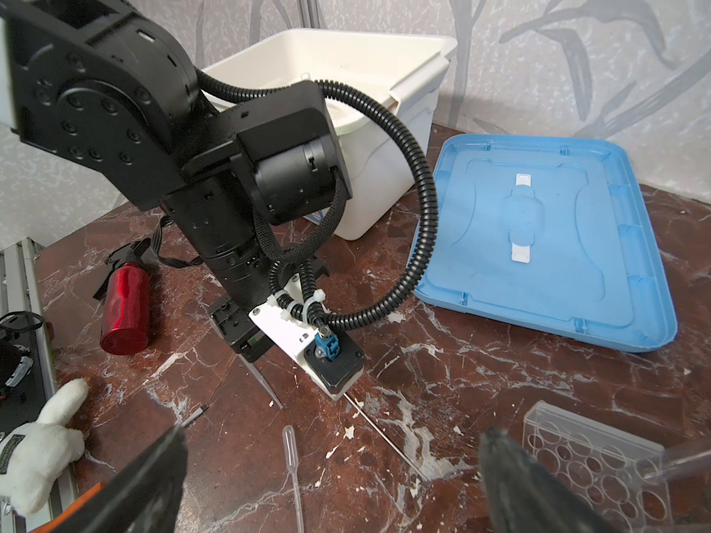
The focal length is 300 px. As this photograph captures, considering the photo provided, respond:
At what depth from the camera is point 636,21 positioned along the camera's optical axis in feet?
1.305

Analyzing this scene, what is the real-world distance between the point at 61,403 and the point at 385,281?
0.369 m

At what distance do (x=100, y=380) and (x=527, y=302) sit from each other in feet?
1.610

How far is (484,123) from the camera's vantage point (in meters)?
0.587

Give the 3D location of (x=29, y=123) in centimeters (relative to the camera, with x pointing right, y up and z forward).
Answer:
(-15.1, 6.2, 12.6)

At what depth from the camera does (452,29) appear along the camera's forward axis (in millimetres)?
538

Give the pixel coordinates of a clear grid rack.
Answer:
(593, 456)

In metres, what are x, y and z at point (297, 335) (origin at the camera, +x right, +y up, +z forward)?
(-0.041, -0.045, 0.205)

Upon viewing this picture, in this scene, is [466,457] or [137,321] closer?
[466,457]

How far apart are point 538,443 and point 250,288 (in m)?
0.261

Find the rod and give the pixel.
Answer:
(385, 436)

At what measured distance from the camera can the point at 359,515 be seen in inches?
9.40

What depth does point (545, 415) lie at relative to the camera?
0.245 meters

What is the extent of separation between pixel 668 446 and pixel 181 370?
17.67 inches

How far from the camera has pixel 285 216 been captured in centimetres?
20.2

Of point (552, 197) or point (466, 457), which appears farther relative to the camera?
point (552, 197)

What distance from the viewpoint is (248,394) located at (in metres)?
0.304

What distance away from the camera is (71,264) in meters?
0.460

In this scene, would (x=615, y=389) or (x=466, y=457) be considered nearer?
(x=466, y=457)
